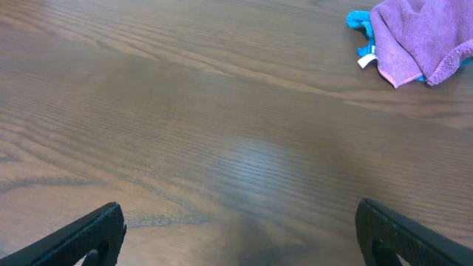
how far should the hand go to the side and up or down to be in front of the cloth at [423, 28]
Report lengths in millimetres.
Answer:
right: 247 and up: 65
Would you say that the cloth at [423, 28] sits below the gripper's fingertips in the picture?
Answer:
no
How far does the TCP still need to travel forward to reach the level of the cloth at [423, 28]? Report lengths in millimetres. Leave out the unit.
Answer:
272
